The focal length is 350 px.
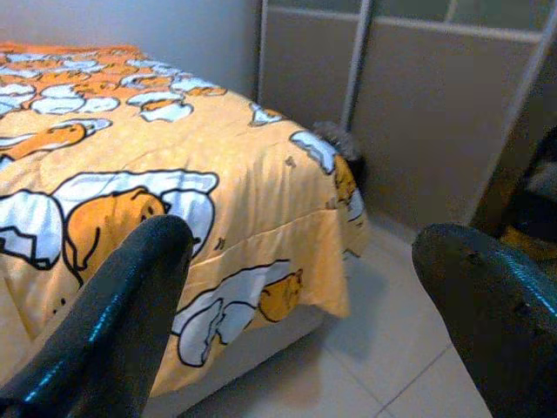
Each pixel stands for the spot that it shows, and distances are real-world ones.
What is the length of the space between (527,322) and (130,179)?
55.3 centimetres

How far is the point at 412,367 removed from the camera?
94.5 cm

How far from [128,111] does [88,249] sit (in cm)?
39.5

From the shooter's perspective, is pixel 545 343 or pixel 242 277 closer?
pixel 545 343

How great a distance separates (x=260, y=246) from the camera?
0.648 meters

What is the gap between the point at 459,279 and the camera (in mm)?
83

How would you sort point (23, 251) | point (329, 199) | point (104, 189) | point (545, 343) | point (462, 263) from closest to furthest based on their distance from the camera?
point (545, 343), point (462, 263), point (23, 251), point (104, 189), point (329, 199)

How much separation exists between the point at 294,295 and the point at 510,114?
826mm

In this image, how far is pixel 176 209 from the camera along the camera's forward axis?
54.6 cm

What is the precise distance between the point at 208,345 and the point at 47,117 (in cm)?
54.9

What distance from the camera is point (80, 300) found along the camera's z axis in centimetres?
6.4

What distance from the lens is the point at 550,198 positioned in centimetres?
101.0

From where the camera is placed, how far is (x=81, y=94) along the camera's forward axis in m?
0.859

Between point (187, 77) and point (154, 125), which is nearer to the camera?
point (154, 125)

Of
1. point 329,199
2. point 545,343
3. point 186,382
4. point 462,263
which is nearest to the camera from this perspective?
point 545,343

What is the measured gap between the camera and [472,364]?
0.266 feet

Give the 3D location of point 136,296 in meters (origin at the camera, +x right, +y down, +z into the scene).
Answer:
(-0.027, 0.018, 0.068)

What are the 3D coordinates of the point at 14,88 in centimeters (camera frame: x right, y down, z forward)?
(-64.9, -28.9, 87.2)

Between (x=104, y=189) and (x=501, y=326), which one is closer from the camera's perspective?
(x=501, y=326)

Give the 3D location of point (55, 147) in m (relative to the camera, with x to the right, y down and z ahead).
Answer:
(-0.364, -0.094, 0.577)

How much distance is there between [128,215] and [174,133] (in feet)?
0.737

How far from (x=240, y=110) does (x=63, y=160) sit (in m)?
0.406

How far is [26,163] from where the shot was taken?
525 mm
